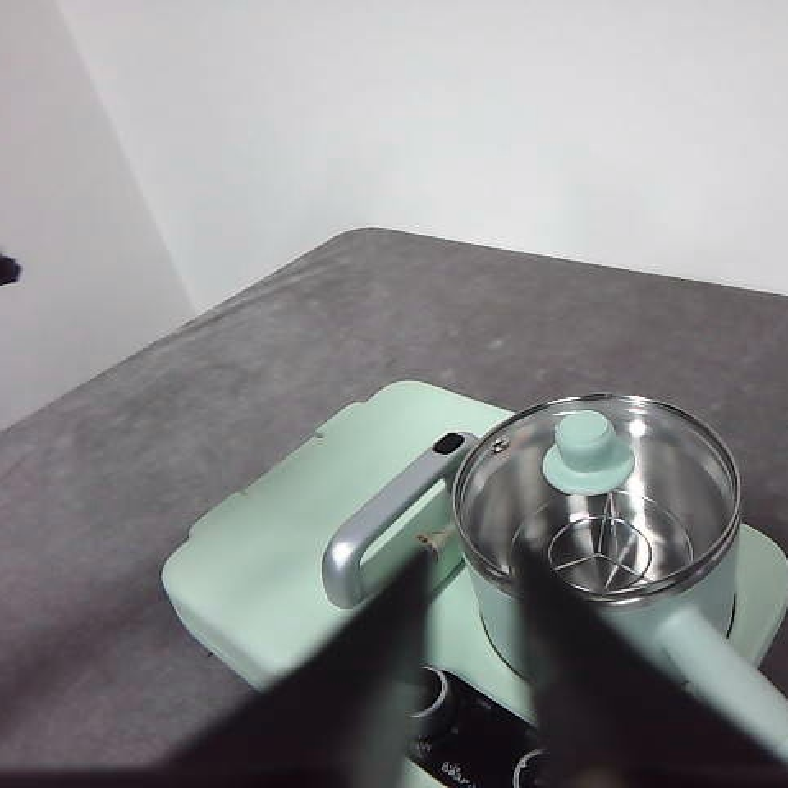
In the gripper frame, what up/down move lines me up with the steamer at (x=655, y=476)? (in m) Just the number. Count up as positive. -0.131
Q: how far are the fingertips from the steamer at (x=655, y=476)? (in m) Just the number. 0.329
